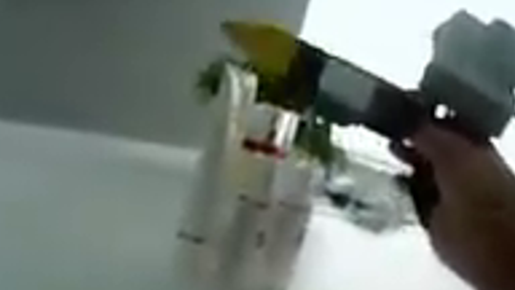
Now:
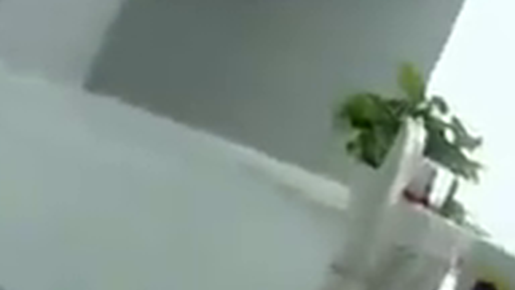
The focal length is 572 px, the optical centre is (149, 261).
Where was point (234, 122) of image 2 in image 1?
[115, 115]
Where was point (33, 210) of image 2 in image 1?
out of view
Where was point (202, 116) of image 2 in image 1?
[83, 116]
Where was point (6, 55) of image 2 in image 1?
out of view
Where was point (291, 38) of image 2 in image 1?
[156, 22]
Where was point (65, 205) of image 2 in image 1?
out of view
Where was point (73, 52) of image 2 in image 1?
out of view
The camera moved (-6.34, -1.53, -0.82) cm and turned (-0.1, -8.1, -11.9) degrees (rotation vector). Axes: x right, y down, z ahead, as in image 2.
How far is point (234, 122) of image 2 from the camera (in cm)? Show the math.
In image 1: (115, 115)
Lens distortion: small
Corrected for the turn = (115, 115) rotated by (0.1, 8.1, 11.9) degrees = (227, 118)
Disparity in x = 227 − 234 = -7 px, too small to triangulate
Depth ≈ 316.7 cm
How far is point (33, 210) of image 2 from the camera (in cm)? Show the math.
In image 1: out of view, so can't triangulate
Depth ≈ 40.9 cm
